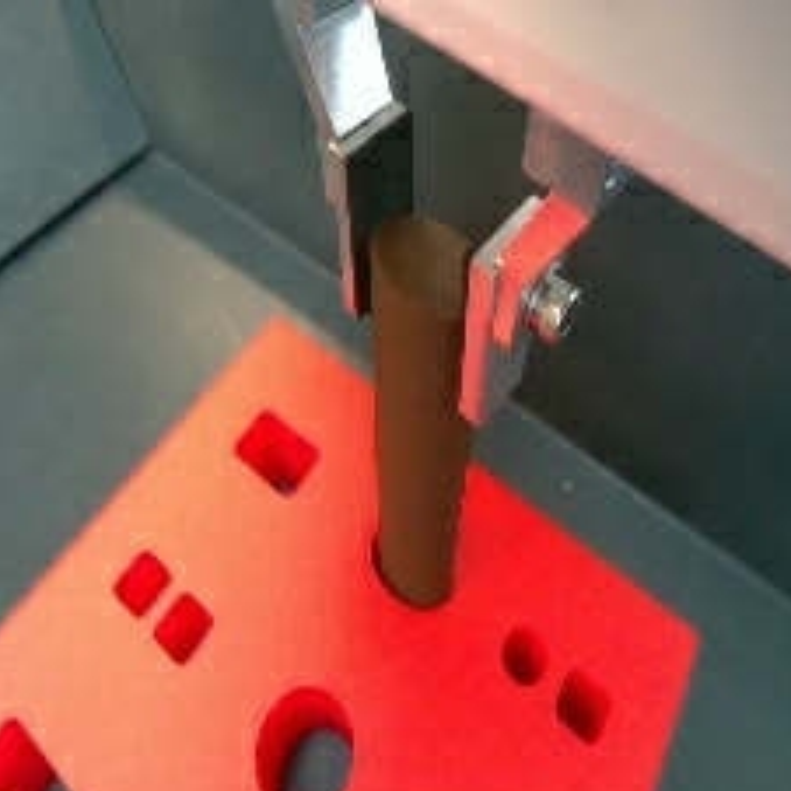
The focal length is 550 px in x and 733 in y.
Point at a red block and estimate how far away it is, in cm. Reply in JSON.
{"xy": [526, 719], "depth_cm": 20.6}
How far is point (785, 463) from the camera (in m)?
0.256
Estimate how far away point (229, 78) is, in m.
0.354
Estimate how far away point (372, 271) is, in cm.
14.0
